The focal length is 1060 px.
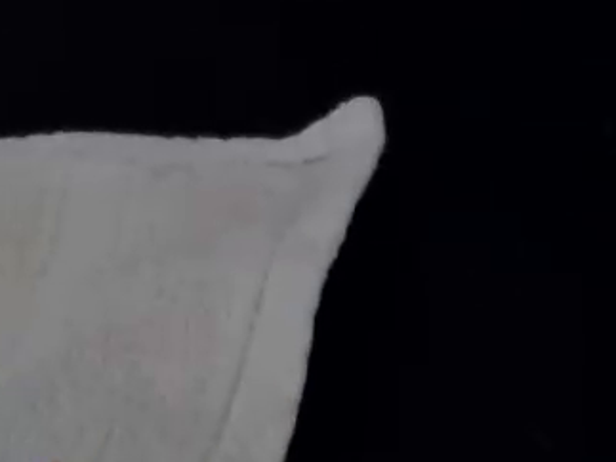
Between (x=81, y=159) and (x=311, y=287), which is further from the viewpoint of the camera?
(x=81, y=159)

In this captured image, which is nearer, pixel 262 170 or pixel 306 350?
pixel 306 350

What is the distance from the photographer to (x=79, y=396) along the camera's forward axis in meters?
0.23

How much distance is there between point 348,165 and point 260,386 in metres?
0.05

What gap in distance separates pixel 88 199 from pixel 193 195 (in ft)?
0.10

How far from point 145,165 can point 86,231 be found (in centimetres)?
2.3

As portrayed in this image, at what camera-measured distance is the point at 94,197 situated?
0.26 meters

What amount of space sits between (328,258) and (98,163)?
80mm

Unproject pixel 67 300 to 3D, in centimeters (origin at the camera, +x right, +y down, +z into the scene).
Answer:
(-5.8, 1.6, 24.4)

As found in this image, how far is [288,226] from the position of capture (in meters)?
0.23

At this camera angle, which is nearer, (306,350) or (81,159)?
(306,350)

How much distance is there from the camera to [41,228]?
25.9 centimetres

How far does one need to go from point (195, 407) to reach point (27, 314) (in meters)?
0.06

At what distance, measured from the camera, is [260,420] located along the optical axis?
0.20 m

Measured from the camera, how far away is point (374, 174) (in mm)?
244

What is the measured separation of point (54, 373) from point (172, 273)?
0.118 ft

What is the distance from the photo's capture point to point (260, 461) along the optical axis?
199mm

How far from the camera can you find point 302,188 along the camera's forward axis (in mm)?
236

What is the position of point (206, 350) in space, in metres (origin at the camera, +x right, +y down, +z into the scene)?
(-0.021, 0.025, 0.220)

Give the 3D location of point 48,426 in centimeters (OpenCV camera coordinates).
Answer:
(-5.9, 4.2, 22.3)

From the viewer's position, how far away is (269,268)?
22.5 centimetres
